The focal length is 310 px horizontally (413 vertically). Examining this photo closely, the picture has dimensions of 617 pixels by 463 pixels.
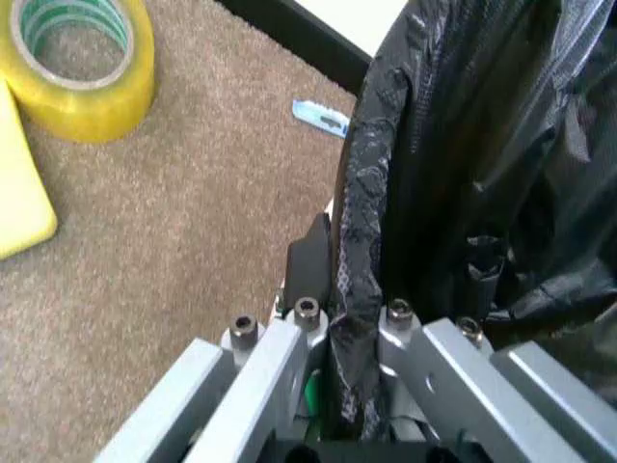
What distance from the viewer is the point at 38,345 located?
0.810ft

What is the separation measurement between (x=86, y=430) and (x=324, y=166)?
30.7cm

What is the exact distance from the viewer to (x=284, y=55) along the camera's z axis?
39.6 cm

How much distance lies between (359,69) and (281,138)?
0.423ft

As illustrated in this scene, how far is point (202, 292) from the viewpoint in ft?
1.00

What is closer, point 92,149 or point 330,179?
point 92,149

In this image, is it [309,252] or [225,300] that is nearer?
[309,252]

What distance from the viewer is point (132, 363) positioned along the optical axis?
0.27m

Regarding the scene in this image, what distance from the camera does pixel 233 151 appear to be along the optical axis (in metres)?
0.35

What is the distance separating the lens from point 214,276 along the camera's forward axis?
0.31 metres

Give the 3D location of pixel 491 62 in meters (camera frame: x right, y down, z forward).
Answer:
(0.081, -0.057, 0.135)

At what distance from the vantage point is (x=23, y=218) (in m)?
0.24

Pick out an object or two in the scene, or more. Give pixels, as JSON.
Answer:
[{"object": "garbage bag", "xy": [462, 153]}]

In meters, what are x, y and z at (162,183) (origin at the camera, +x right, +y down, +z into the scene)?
(-0.143, -0.038, 0.310)

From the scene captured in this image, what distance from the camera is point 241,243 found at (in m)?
0.33

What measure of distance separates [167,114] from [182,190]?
6.4 centimetres

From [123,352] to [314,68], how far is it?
32.8 centimetres

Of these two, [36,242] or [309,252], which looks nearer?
[309,252]
